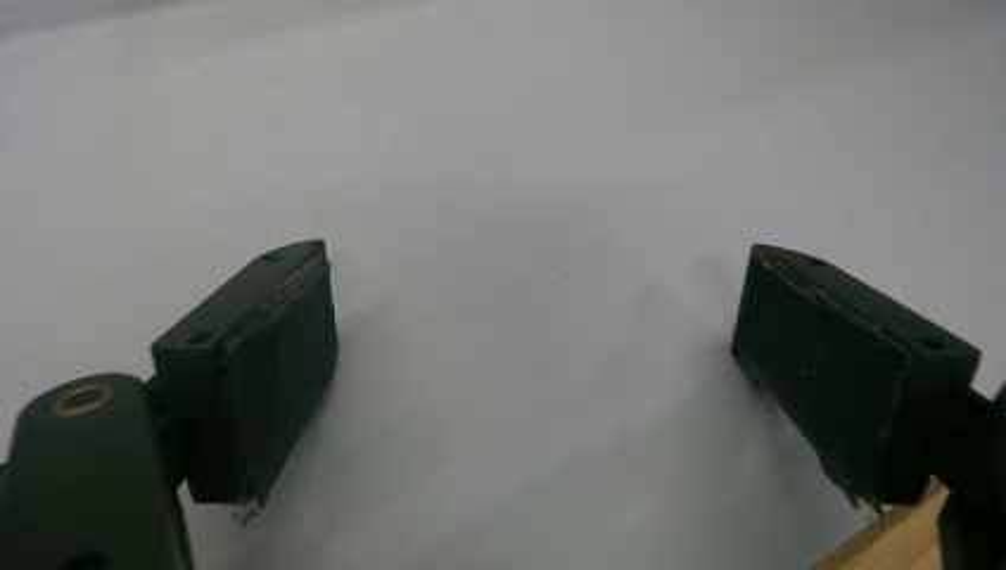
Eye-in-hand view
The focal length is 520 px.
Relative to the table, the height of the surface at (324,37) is 0.0 cm.
